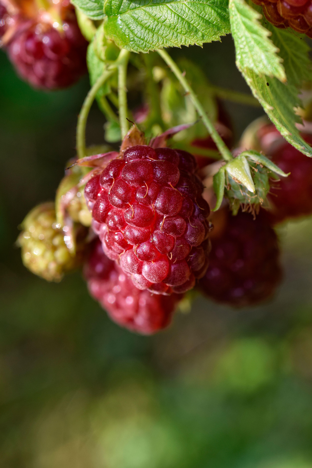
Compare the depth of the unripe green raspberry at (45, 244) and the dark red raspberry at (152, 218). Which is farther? the unripe green raspberry
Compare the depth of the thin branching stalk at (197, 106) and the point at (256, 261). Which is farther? the point at (256, 261)
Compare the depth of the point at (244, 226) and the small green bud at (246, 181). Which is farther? the point at (244, 226)
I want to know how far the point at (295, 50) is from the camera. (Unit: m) about 0.095m
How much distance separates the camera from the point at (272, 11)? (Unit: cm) about 8.0cm
